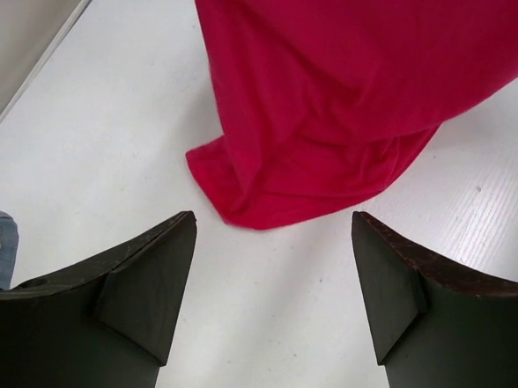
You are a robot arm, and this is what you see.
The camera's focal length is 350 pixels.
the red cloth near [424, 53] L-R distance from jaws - 12.2 cm to the right.
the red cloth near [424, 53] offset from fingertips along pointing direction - 17.8 cm.
